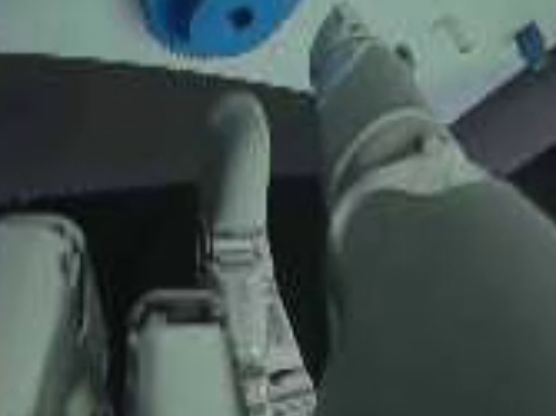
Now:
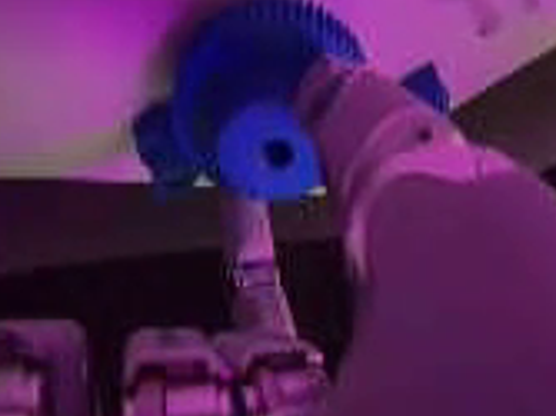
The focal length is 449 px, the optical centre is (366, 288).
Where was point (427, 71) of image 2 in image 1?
[532, 27]
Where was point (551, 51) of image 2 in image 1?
out of view
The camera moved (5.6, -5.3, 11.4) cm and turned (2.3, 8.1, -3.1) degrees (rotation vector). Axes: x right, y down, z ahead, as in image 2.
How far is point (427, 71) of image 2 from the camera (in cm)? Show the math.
Match in image 1: (532, 27)
Lens distortion: too large to triangulate
Estimated depth ≈ 18.7 cm
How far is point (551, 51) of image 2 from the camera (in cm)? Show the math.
Match in image 1: out of view, so can't triangulate
Estimated depth ≈ 22.4 cm
